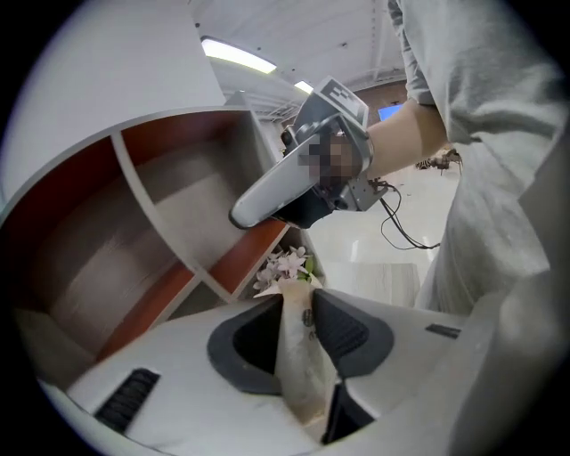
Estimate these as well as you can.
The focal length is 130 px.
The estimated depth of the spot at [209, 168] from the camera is 28.1 cm.
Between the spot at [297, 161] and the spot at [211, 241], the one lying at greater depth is the spot at [211, 241].
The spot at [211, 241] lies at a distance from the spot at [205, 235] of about 2.0 cm.
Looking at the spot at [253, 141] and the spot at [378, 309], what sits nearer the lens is the spot at [378, 309].
